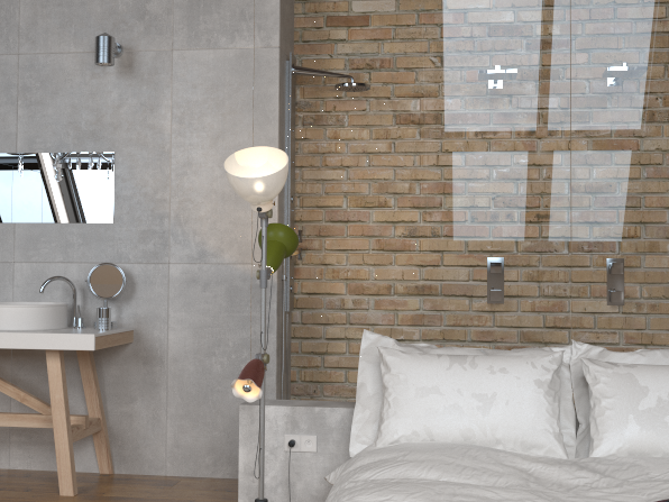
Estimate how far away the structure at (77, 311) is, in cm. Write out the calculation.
Endpoints: (41, 283), (83, 326)
True span ~ 31.1 cm
Span in pixels = sqrt((83 - 41)**2 + (326 - 283)**2) = 60 px
Focal length ~ 1000 px
Depth = focal length * true span / span in pixels = 1000 * 31.1 / 60 = 518.3 cm
